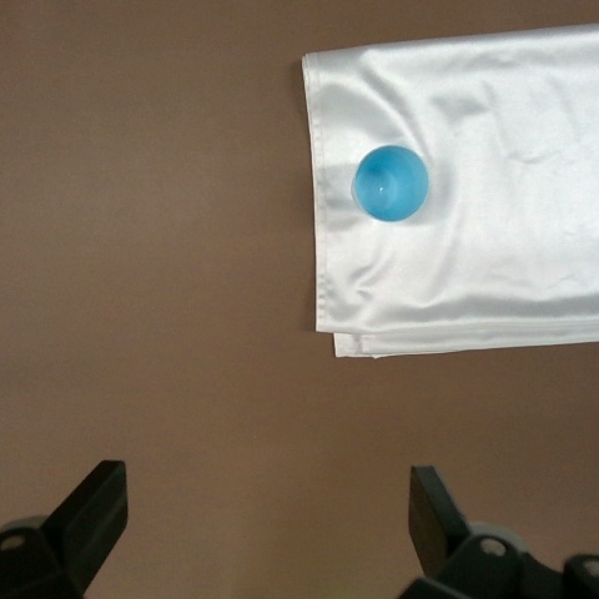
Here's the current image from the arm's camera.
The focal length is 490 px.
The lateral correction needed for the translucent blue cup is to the right.
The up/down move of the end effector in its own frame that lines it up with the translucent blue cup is 155 millimeters up.
